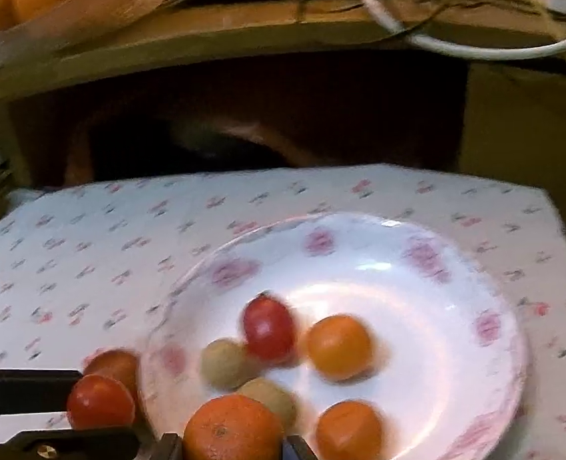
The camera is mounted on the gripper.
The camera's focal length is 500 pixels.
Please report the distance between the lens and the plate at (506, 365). 198 millimetres
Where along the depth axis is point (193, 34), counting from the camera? 333 millimetres
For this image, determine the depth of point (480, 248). 303 millimetres
